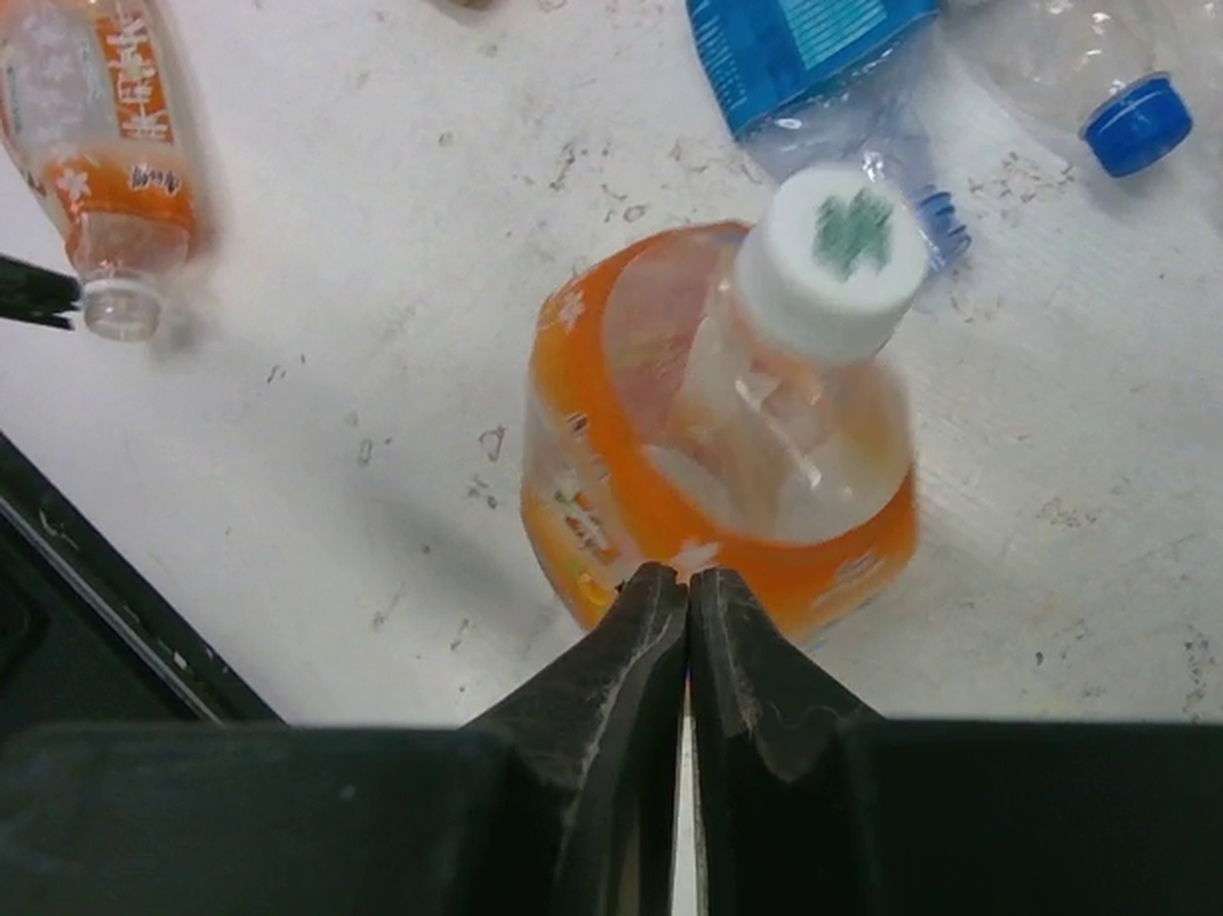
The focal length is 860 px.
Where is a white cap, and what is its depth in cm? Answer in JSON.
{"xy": [829, 266], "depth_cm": 13.7}
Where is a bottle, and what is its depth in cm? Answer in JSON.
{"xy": [64, 58], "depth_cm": 39.2}
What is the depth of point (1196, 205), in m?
0.310
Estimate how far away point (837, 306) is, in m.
0.137
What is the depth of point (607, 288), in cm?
18.1
